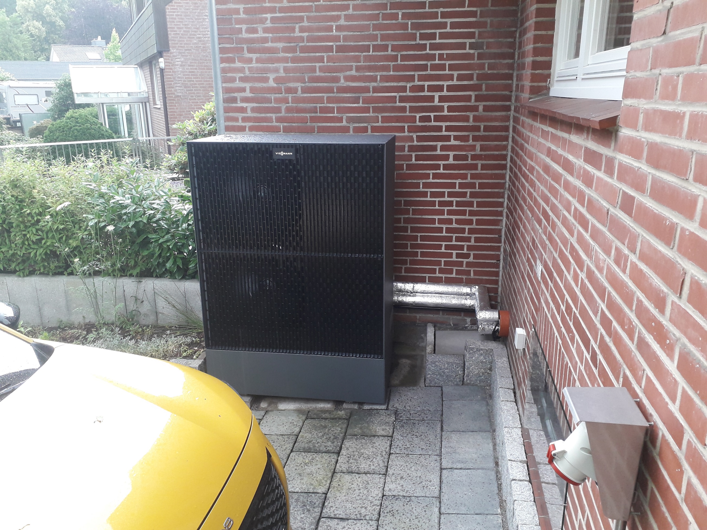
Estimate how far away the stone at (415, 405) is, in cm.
347.6
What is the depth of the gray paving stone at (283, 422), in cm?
341.7
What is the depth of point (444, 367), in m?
3.516
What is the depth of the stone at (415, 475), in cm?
278.5
